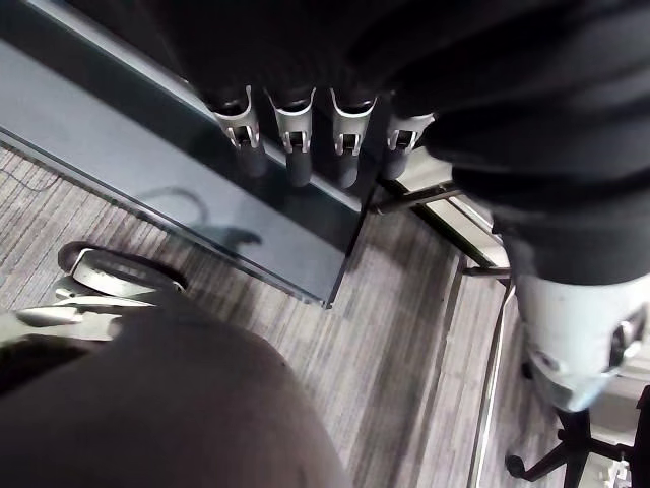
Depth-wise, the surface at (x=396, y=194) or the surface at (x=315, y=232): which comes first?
surface at (x=315, y=232)
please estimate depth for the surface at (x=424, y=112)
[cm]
6.9
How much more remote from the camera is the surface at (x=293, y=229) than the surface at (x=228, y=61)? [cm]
49.6
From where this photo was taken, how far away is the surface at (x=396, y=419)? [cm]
82.7
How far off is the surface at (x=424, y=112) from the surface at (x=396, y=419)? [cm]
90.5
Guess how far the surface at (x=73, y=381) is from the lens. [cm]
11.0
